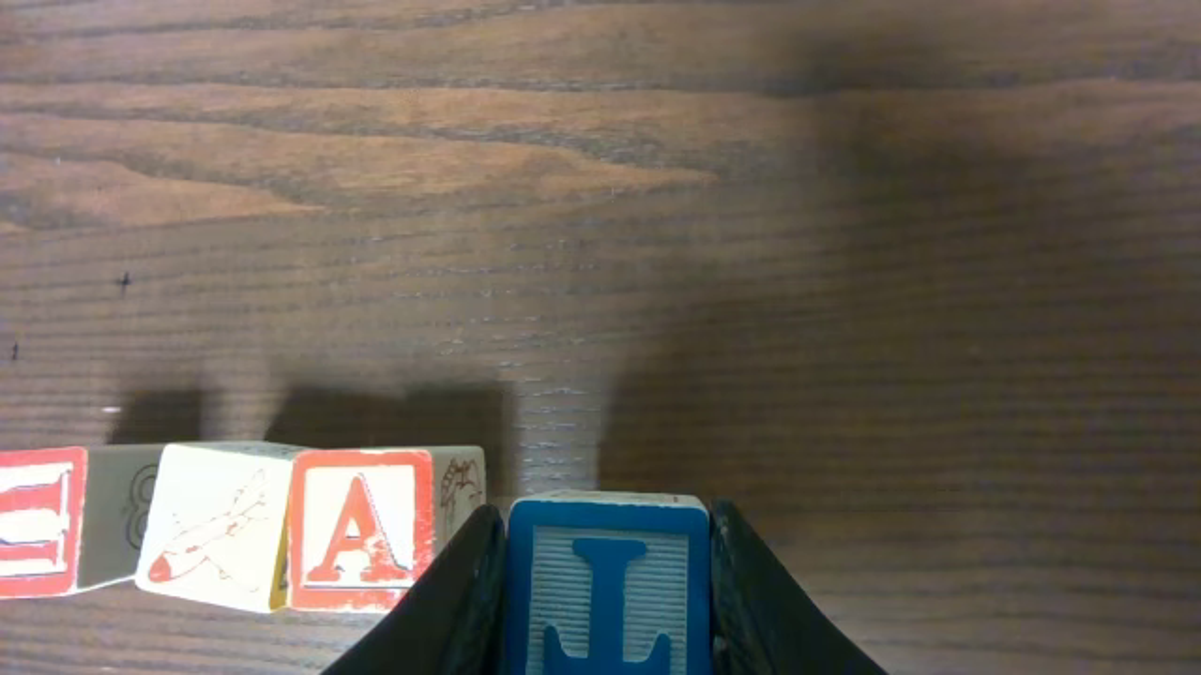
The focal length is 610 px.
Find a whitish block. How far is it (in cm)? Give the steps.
Position in the image: (211, 561)
Endpoints: (208, 603), (228, 443)
Span in pixels = √((228 − 208)² + (603 − 443)²) = 161 px
Real span ≈ 3.1 cm
Distance = focal length × real span / span in pixels = 610 × 3.1 / 161 = 11.7 cm
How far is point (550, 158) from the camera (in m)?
0.154
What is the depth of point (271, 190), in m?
0.166
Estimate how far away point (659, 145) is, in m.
0.149
